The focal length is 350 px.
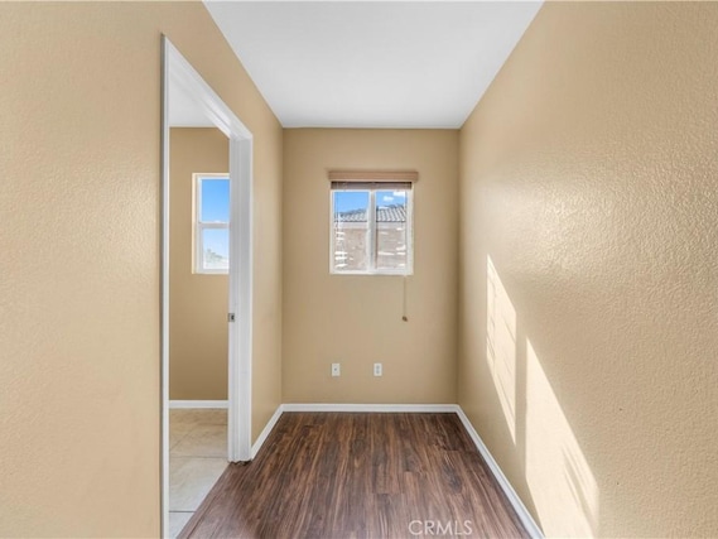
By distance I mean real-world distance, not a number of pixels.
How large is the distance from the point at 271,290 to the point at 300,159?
123cm

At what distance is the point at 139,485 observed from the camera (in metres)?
1.29

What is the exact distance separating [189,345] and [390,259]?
204 cm

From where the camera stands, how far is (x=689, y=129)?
86 centimetres

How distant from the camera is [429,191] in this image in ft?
10.6

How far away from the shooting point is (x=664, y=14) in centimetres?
94

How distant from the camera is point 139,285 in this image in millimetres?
1279

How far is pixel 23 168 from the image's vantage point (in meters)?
0.85

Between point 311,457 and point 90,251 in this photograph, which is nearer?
point 90,251

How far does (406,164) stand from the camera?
3.24m

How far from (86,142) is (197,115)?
2.35 metres

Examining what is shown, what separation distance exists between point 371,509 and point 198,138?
3293mm

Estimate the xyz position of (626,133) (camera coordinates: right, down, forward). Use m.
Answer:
(0.84, -0.43, 1.08)

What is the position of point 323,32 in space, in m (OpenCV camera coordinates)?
(-0.18, -1.24, 1.87)

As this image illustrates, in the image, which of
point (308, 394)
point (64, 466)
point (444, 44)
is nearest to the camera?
point (64, 466)

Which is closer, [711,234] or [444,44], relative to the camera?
[711,234]

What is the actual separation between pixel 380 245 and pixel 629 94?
2352mm

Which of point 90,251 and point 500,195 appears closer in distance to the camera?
point 90,251

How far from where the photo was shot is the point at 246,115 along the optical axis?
2.34 meters

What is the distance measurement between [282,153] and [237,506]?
2672mm

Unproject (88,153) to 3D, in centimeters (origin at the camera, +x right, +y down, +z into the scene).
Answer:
(-76, -33, 104)

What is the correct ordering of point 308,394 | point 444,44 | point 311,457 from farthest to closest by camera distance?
point 308,394 → point 311,457 → point 444,44

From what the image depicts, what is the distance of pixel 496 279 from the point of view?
7.42ft
